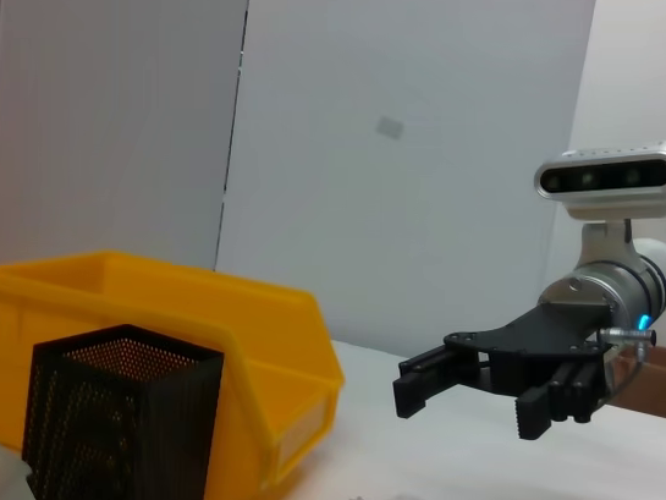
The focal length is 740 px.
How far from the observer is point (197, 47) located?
0.811 m

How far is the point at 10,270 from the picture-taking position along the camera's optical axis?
49.2 cm

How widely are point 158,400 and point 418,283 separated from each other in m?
0.562

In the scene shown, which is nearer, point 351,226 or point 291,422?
point 291,422

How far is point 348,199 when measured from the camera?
902 millimetres

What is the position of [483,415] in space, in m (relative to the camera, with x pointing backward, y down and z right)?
(-0.713, 0.157, 0.143)

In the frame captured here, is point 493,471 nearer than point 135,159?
Yes

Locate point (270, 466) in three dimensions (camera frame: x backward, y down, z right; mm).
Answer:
(-432, 125, -36)

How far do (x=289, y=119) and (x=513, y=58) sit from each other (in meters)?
0.270

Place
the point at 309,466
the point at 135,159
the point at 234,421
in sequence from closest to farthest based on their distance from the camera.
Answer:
the point at 234,421 → the point at 309,466 → the point at 135,159

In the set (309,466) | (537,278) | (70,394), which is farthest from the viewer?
(537,278)

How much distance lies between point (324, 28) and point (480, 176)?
254 millimetres

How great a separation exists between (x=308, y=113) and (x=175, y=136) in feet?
0.583

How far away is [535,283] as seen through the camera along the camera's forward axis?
0.856 meters

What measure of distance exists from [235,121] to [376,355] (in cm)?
33.7

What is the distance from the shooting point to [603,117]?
259.0cm

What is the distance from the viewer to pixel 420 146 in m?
0.873

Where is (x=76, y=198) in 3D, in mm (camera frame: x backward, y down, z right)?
(-662, -46, -228)

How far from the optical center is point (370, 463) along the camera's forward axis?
0.564 meters

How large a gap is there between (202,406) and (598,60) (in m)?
2.484

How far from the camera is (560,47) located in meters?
0.825

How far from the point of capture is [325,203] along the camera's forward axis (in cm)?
91.0

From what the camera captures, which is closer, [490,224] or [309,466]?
[309,466]
